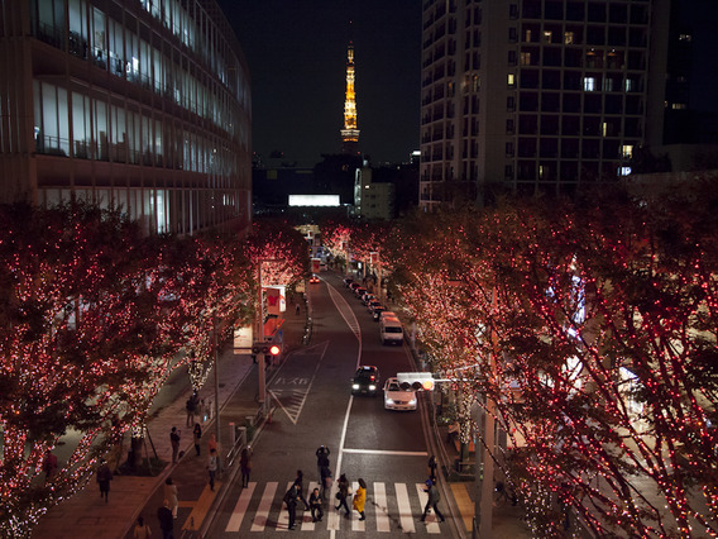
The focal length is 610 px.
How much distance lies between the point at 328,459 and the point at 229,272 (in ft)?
38.2

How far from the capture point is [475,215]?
3600cm

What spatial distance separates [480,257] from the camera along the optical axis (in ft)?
65.0

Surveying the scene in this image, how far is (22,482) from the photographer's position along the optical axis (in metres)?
12.5

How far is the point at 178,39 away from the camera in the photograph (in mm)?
36318

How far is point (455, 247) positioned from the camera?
28.6 metres

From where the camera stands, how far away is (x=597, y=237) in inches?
497

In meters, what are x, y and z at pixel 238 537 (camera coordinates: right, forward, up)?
(-3.24, 16.38, -7.18)

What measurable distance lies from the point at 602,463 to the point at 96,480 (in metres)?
15.6

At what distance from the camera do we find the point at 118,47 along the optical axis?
27271 mm

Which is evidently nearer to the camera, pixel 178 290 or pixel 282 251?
pixel 178 290

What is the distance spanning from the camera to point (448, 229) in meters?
32.5

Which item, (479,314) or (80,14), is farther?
(80,14)

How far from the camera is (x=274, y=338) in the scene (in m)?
33.5

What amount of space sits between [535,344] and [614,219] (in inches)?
138

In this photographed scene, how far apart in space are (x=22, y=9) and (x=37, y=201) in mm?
6194

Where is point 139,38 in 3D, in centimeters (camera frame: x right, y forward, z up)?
(-1067, 2965, 1122)

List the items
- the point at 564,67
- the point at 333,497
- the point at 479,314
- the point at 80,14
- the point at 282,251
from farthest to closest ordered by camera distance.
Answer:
the point at 564,67 > the point at 282,251 > the point at 80,14 > the point at 333,497 > the point at 479,314

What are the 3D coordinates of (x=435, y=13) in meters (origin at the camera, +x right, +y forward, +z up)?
(9.70, 77.65, 32.48)

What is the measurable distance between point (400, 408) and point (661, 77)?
5917 cm

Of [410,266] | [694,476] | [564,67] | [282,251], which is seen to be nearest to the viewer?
[694,476]

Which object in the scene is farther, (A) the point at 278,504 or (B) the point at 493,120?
(B) the point at 493,120

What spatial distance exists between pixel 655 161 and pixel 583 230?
1303 inches
